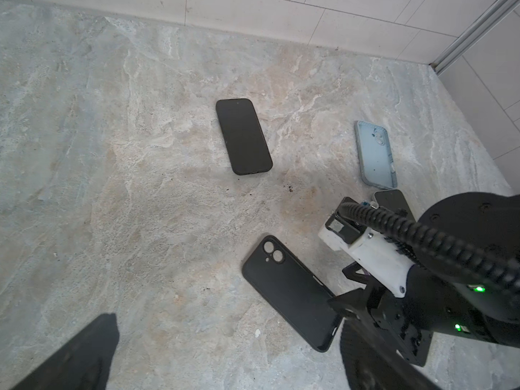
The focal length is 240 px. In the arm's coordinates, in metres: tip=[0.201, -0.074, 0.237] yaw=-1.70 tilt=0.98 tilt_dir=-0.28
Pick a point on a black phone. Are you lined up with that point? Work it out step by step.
Black phone: pixel (243, 136)
Spot straight below the gripper: (184, 329)
Gap right in the picture ≈ 0.080 m
Gap up in the picture ≈ 0.285 m
Picture right, in the arm's axes = (cos(yaw), sin(yaw)) = (cos(-1.70), sin(-1.70)) = (-0.129, -0.992)
Picture up, in the arm's axes = (-sin(yaw), cos(yaw)) = (0.992, -0.129)
Move = gap right × picture right + gap up × picture up = 0.080 × (-0.129, -0.992) + 0.285 × (0.992, -0.129) = (0.272, -0.116) m
Goal = tip + move = (0.201, -0.074) + (0.272, -0.116) = (0.473, -0.190) m
Length of the move = √(0.272² + (-0.116)²) = 0.296 m
Lined up (within 0.02 m)? 0.296 ≥ 0.02, so no
